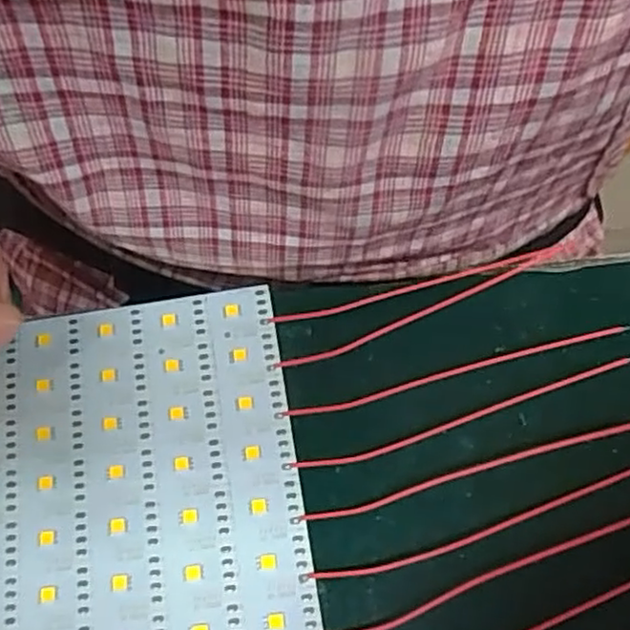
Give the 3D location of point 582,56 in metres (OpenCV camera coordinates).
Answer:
(0.064, -0.059, 0.190)

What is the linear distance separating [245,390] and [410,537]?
7.8 centimetres

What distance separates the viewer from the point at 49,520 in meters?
0.218

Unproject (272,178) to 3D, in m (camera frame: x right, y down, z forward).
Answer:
(-0.013, -0.036, 0.213)

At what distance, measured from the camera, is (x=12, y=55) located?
0.185m

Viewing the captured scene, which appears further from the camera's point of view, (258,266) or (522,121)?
(258,266)

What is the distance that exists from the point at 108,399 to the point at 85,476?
3.0 centimetres

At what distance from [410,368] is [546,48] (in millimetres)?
106

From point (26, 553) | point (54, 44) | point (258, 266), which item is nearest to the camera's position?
point (54, 44)

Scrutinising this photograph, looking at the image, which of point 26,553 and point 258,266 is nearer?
point 26,553

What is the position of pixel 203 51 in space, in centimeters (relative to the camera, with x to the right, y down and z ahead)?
(-2.8, -6.1, 18.6)

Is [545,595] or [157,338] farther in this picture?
[157,338]

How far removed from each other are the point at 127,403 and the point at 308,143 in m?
0.108

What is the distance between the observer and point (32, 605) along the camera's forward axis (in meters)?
0.201

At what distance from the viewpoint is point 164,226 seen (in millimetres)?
232

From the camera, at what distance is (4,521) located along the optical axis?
0.217 meters

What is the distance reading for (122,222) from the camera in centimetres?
22.9

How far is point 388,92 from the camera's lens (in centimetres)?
19.3

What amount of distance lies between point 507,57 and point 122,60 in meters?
0.095

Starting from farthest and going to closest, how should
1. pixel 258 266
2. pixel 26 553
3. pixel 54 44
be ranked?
pixel 258 266 > pixel 26 553 > pixel 54 44

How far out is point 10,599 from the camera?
0.664 ft

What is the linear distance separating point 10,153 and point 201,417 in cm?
10.0

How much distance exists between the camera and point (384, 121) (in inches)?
7.90
